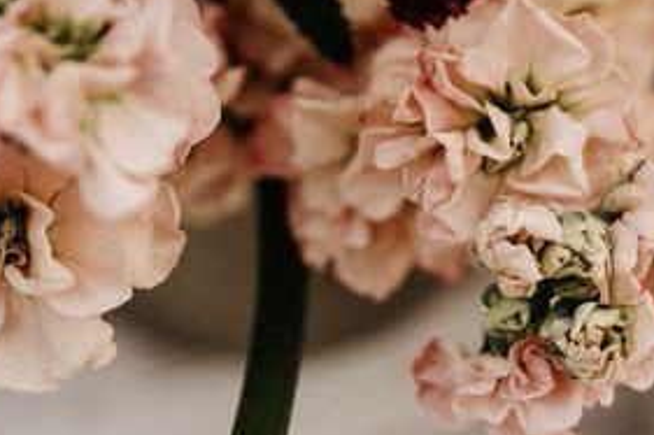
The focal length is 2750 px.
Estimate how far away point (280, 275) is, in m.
0.403
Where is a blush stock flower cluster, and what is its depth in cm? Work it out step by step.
Position in the image: (520, 191)
Edges: (441, 29), (613, 391)
Span in the image = sqrt((613 - 441)**2 + (391 - 29)**2) = 401 px
Actual span ~ 5.2 cm
Depth = focal length * actual span / span in the image = 2750 * 5.2 / 401 = 35.7 cm
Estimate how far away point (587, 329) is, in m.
0.341
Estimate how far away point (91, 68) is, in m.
0.313
